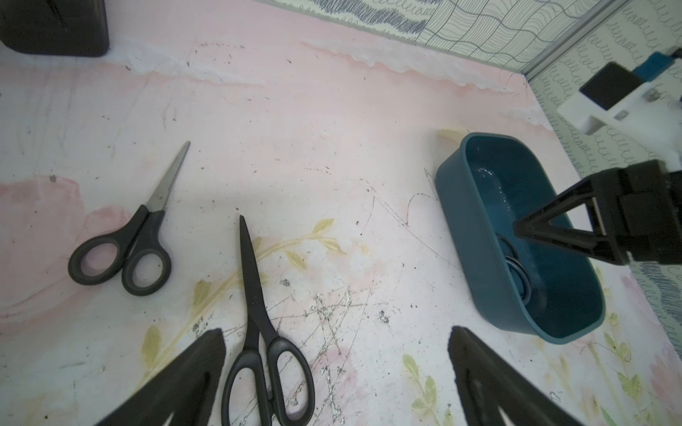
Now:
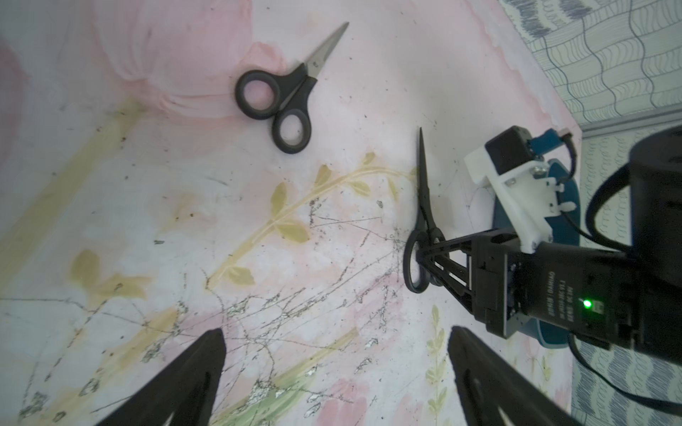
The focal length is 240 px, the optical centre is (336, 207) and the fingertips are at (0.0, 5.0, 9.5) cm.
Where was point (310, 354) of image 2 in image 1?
out of view
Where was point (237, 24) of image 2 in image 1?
[65, 209]
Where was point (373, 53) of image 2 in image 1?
[227, 149]
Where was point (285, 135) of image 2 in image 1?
[143, 277]
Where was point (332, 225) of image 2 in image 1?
[228, 337]
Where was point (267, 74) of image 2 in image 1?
[101, 237]
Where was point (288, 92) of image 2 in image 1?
[130, 239]
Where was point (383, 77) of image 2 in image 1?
[247, 162]
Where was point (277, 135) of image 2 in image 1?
[130, 284]
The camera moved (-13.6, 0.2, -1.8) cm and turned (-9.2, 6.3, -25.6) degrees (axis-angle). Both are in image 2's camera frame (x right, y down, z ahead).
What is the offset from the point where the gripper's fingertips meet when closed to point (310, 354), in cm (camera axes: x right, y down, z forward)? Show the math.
Same point in image 1: out of view, so can't triangulate
Depth ≈ 20.0 cm
Right of the camera ≈ -2.2 cm
Down from the camera ≈ 11.5 cm
From the fingertips = (right, down, depth) - fingertips = (-2.2, 11.5, 20.0) - (0.0, 5.0, 9.5) = (-2.2, 6.5, 10.5) cm
Is that point where the fingertips would close? no
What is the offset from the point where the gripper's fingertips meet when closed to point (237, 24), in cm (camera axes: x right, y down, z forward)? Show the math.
Same point in image 1: (65, 209)
Lens distortion: small
Without the rotation = (65, 209) rotated by (9.2, -6.3, 25.6) degrees = (19, 19)
Shift in x = 19 - 237 = -218 px
Pixels from centre = 19 - 336 = -317 px
Depth = (focal length × move right - pixels from centre × move ahead) / shift = (240 × (-13.6) - (-317) × (-1.8)) / (-218) = (-3264 - 570.6) / (-218) = -3834.6 / (-218) = 17.6 cm
Right of the camera ≈ -7.3 cm
Down from the camera ≈ -12.6 cm
From the fingertips = (right, down, depth) - fingertips = (-7.3, -12.6, 17.6) - (0.0, 5.0, 9.5) = (-7.3, -17.6, 8.1) cm
Is that point where the fingertips would close? no
